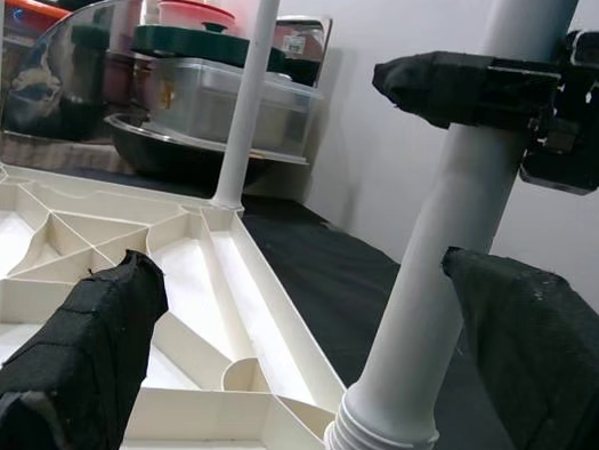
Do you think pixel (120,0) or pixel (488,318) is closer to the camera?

Pixel (488,318)

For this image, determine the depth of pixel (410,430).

0.208 metres

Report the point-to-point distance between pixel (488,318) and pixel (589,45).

0.142 metres

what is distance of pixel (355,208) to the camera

0.811 metres

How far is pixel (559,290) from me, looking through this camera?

0.077 metres

